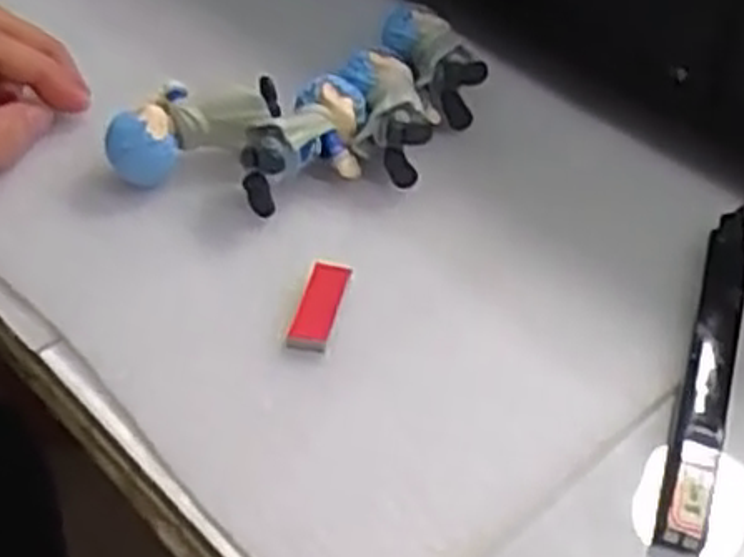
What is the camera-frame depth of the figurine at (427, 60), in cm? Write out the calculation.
Edges: (386, 18), (473, 119)
Physical size across the view ~ 5.4 cm
Size in the image = sqrt((473 - 386)**2 + (119 - 18)**2) = 133 px
Focal length ~ 1100 px
Depth = focal length * physical size / size in the image = 1100 * 5.4 / 133 = 44.7 cm
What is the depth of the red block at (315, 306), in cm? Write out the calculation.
Edges: (335, 263), (302, 349)
Physical size across the view ~ 3.0 cm
Size in the image = sqrt((335 - 302)**2 + (349 - 263)**2) = 92 px
Depth = focal length * physical size / size in the image = 1100 * 3.0 / 92 = 35.9 cm
